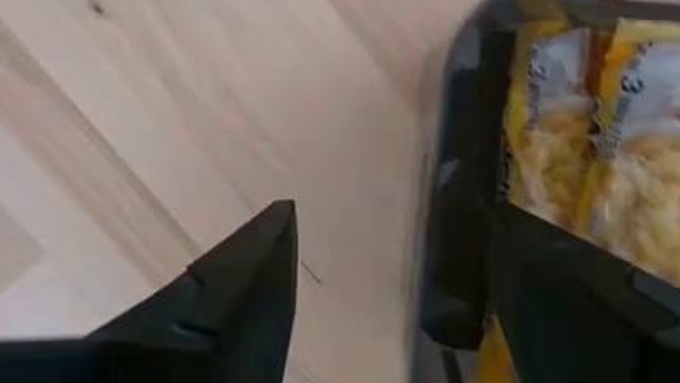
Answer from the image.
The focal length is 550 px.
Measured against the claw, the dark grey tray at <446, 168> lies right.
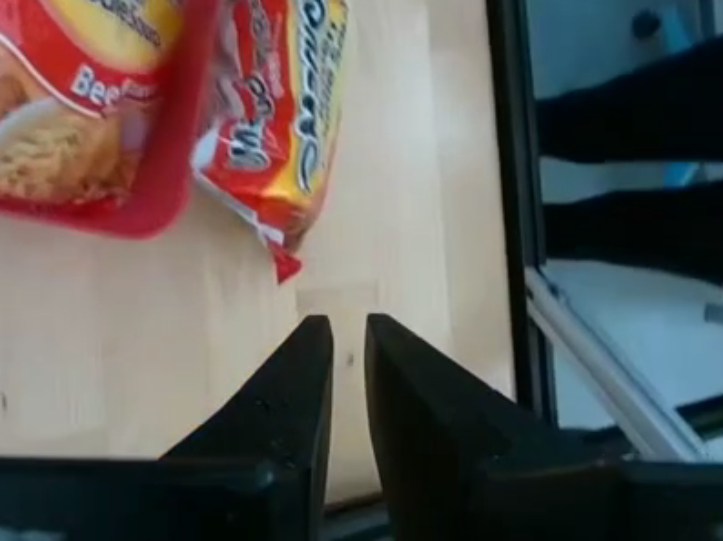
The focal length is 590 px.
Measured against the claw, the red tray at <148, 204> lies left.
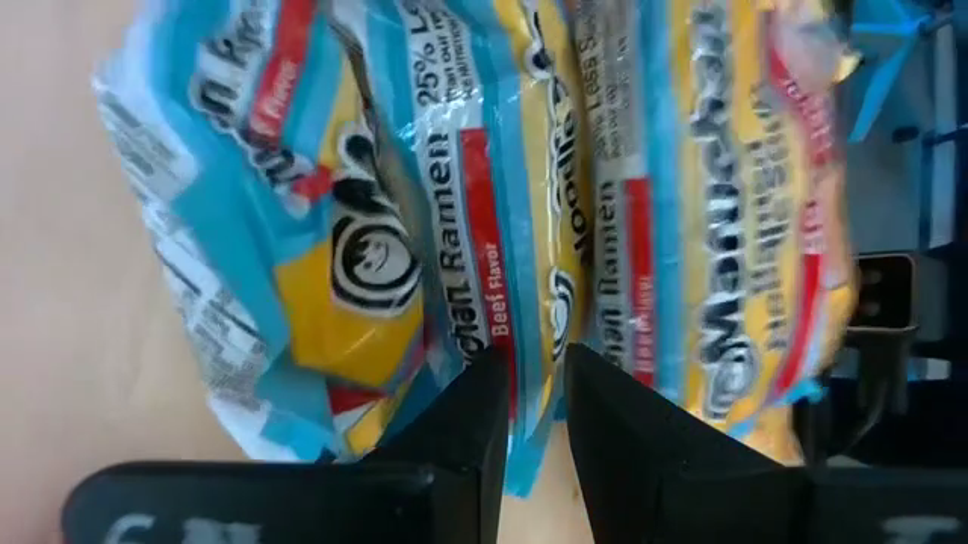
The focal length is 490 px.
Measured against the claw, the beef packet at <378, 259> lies left.
